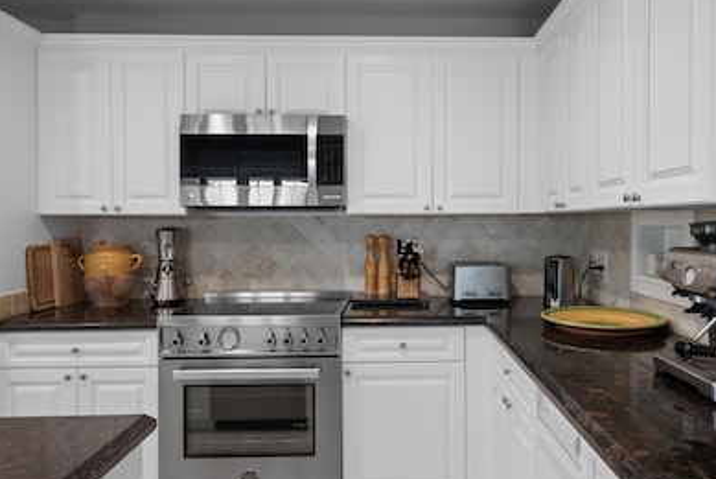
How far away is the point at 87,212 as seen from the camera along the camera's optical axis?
299cm

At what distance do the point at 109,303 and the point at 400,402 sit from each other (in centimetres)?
156

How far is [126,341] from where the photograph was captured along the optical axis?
264cm

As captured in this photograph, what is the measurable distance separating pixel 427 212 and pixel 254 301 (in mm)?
1046

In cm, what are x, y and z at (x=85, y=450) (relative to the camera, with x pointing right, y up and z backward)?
(-43, -34, -97)

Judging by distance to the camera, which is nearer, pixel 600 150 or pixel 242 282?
pixel 600 150

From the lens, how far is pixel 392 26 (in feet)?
10.6

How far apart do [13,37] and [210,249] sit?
52.1 inches

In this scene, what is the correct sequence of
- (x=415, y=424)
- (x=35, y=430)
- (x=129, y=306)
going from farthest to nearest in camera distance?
(x=129, y=306) → (x=415, y=424) → (x=35, y=430)

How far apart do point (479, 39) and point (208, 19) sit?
1.50 m

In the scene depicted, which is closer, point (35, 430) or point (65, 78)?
point (35, 430)

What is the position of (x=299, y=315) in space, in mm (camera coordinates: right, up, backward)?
(-249, -333, -2567)

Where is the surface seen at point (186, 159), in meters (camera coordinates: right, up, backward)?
(-0.81, 0.38, -2.84)

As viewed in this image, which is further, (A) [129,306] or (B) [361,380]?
(A) [129,306]

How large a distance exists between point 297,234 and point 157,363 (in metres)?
0.98

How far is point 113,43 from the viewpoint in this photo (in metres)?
2.94

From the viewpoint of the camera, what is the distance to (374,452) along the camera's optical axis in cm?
259

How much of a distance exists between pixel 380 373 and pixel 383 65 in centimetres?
149

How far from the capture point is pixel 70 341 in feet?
8.71

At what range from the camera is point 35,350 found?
2.66 metres

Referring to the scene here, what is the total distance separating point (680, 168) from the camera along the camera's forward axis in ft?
4.69

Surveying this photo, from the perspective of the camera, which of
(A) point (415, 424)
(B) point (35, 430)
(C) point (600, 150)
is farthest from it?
(A) point (415, 424)

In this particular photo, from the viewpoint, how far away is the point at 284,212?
2.92 meters
